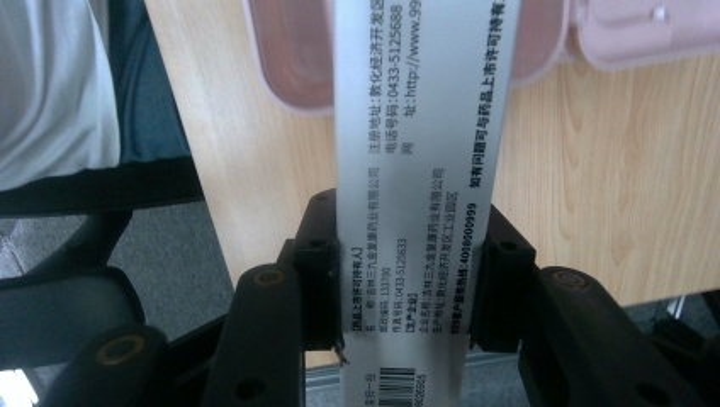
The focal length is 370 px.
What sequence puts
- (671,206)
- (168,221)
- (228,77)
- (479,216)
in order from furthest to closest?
1. (168,221)
2. (671,206)
3. (228,77)
4. (479,216)

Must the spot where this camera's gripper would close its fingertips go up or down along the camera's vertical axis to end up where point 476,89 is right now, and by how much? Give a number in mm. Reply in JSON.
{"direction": "up", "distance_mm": 27}

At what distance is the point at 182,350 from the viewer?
65 mm

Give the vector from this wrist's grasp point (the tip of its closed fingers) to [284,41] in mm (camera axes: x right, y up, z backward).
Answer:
(-65, 128, -165)

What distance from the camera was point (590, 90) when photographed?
33.1 cm

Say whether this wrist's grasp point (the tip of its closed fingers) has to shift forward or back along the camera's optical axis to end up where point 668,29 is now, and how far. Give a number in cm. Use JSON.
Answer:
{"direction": "forward", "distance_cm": 11.1}

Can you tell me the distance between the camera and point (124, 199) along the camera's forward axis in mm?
472

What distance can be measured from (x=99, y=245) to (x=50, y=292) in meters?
0.14

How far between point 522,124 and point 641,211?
17.8 centimetres

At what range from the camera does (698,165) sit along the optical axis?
14.79 inches

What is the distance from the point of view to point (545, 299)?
0.221 feet

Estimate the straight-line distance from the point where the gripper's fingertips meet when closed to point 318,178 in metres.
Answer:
0.23

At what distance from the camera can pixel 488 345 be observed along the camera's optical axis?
0.267 ft

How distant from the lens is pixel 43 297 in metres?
0.34

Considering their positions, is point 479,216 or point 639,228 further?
point 639,228

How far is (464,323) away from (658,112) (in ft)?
1.27

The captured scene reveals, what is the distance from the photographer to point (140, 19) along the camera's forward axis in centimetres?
30.9

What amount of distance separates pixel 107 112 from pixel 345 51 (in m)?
0.35

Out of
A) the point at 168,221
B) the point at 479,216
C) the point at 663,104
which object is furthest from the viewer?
the point at 168,221

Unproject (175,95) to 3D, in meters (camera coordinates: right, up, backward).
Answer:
(-0.147, 0.086, -0.294)

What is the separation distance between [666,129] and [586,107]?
9.3 centimetres

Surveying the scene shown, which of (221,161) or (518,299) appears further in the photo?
(221,161)

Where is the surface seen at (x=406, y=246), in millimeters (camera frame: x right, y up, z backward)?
(10, -9, -77)

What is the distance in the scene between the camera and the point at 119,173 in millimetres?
459

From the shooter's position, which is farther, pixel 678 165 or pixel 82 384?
pixel 678 165

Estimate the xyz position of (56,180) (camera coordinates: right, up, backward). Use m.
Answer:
(-0.378, 0.028, -0.458)

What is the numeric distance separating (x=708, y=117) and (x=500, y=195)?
216 mm
